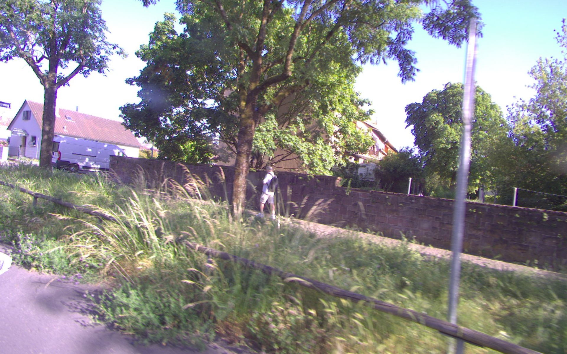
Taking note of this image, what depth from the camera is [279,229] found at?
17.0ft

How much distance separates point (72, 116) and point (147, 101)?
27.2 m

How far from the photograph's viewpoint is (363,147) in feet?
50.4

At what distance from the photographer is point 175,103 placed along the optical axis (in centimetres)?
1347

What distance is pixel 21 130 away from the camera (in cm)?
3029

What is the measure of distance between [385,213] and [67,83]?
12.1 m

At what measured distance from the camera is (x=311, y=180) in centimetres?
999

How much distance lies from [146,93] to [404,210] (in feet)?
41.7

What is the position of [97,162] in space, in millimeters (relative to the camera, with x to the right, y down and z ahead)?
(-13837, -1622, 21588)

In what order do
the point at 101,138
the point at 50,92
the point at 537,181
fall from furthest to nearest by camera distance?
the point at 101,138, the point at 537,181, the point at 50,92

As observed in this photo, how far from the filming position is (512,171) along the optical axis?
20.9 metres

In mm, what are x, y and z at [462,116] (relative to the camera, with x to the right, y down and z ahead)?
(1224, -451, 2005)

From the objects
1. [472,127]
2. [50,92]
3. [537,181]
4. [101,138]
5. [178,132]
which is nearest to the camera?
[472,127]

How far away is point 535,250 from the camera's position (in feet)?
22.7

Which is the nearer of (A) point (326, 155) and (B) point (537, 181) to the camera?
(A) point (326, 155)

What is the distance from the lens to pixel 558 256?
6.71 metres

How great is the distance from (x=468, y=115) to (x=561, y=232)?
7.04 metres

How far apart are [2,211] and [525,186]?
922 inches

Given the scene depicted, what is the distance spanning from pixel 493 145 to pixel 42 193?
24.6 meters

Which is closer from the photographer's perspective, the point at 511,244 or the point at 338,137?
the point at 511,244

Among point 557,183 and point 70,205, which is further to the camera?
point 557,183

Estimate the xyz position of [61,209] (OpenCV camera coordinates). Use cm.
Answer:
(-412, 44, 538)

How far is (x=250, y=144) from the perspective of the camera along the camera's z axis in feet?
20.7
